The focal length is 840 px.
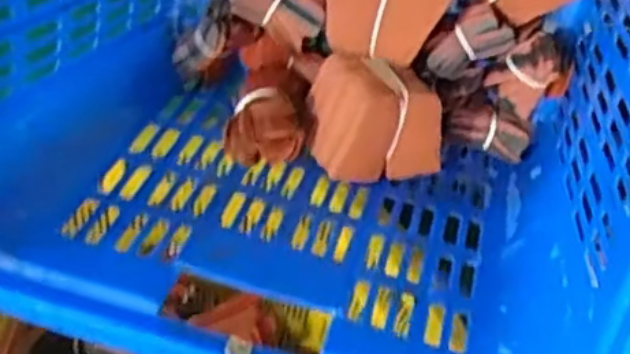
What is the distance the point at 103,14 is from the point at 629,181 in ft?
1.36

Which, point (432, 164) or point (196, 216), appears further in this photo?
point (432, 164)

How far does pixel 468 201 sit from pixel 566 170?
0.08 meters

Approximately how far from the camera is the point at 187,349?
1.737 ft

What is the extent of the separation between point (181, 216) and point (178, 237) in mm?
19

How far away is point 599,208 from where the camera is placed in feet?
1.74

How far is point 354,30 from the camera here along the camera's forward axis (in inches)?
26.60

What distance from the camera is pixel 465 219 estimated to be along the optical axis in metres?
0.66

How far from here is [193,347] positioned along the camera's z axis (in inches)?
20.84

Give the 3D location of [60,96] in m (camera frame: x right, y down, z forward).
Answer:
(-0.187, -0.060, 0.632)

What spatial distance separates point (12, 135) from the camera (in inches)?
23.03

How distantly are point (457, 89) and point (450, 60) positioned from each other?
0.03 meters

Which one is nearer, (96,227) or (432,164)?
(96,227)

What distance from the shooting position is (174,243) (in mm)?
584

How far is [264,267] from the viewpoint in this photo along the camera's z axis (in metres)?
0.58

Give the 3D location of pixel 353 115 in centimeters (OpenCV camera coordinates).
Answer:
(3.0, -4.7, 63.7)

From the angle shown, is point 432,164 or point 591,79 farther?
point 432,164

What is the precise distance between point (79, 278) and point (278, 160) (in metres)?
0.18

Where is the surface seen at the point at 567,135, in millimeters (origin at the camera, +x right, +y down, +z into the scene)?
(200, -32, 649)

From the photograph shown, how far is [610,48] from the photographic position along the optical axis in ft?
1.90

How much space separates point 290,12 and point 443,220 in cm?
21.2
